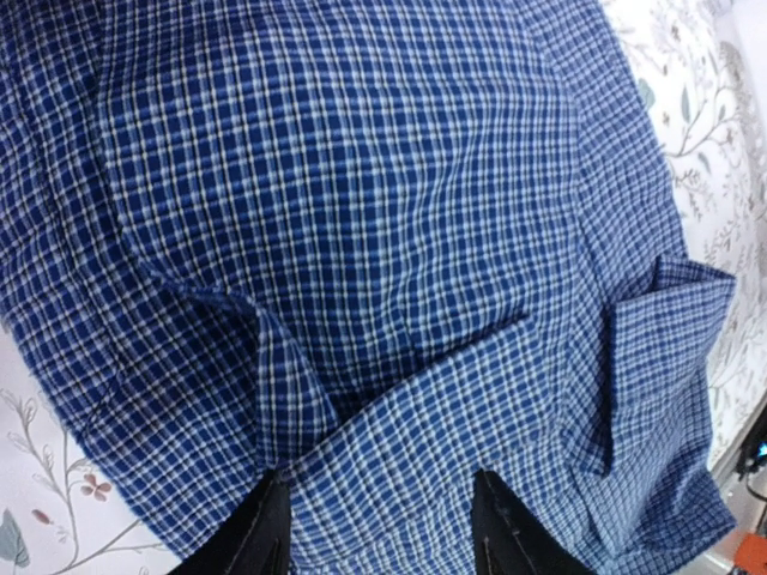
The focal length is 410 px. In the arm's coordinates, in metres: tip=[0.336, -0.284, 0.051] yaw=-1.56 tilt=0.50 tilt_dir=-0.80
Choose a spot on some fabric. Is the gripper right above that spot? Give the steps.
Fabric: at (355, 246)
Where the gripper would land: (352, 447)
Offset right in the picture ≈ 0.004 m
Offset up in the picture ≈ 0.059 m
Picture right, in the arm's axes = (cos(yaw), sin(yaw)) = (cos(-1.56), sin(-1.56)) = (0.011, -1.000)
Picture up, in the arm's axes = (-sin(yaw), cos(yaw)) = (1.000, 0.011)
Move = offset right × picture right + offset up × picture up = 0.004 × (0.011, -1.000) + 0.059 × (1.000, 0.011) = (0.059, -0.003) m
Goal = tip + move = (0.336, -0.284) + (0.059, -0.003) = (0.395, -0.287) m
Distance to move = √(0.059² + (-0.003)²) = 0.059 m
Lined up (within 0.02 m)? 0.059 ≥ 0.02, so no
